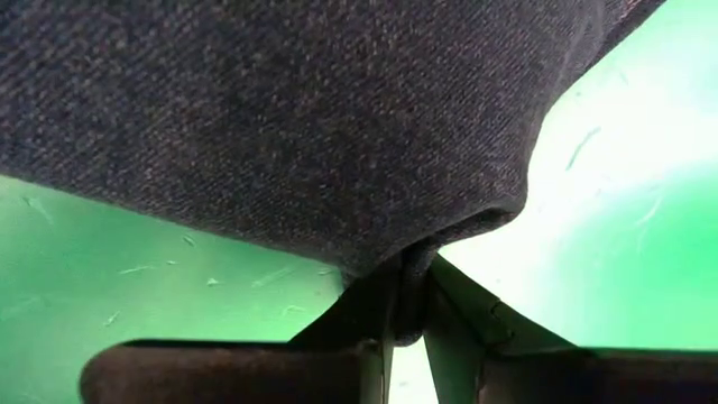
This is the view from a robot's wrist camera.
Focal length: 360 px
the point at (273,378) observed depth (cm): 3.6
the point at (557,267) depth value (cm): 14.4
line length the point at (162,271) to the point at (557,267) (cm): 13.9
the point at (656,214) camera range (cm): 15.1
